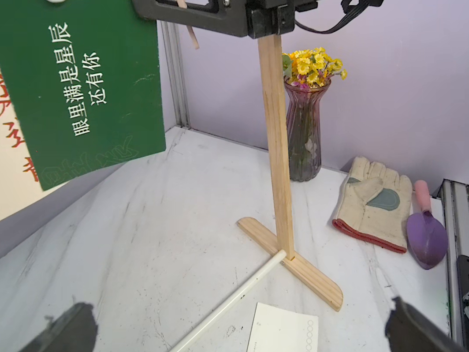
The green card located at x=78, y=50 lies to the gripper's left.
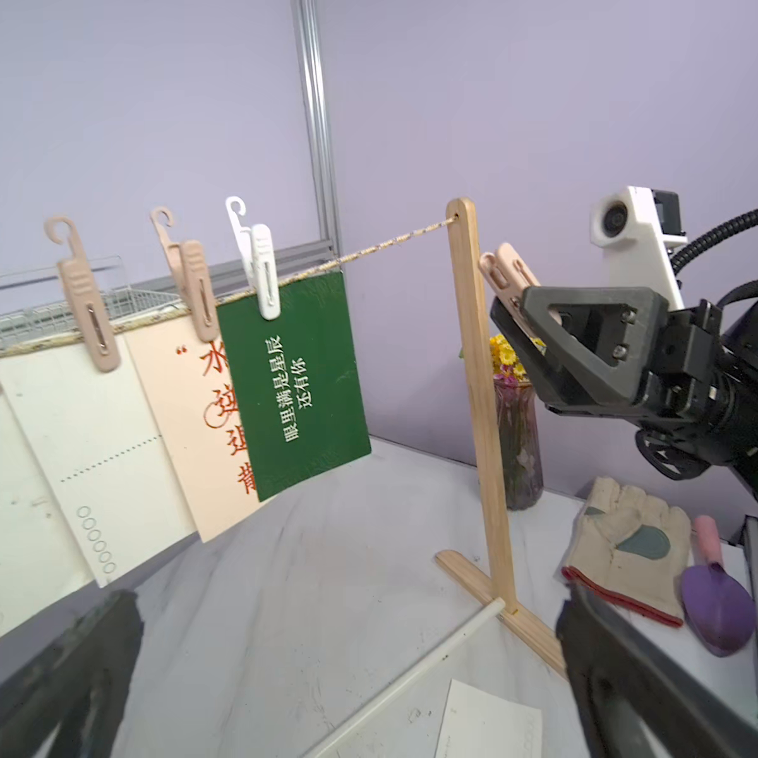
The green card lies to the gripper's left.
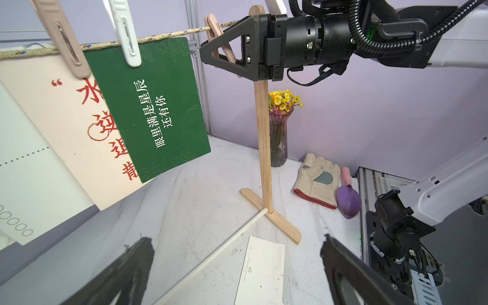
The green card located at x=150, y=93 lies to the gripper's left.
